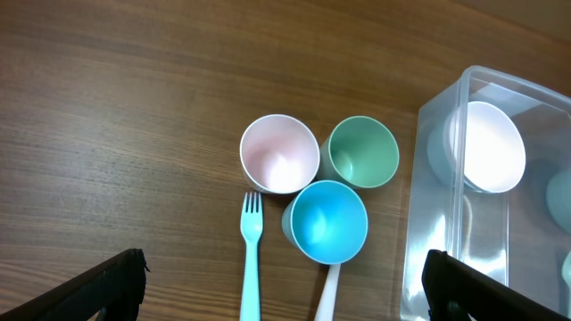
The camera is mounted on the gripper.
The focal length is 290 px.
jaw tip to the container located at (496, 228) distance	44 cm
the pale mint plastic fork forward distance from tips along the tool axis	20 cm
the pale mint plastic fork lateral offset relative to the gripper	4 cm to the left
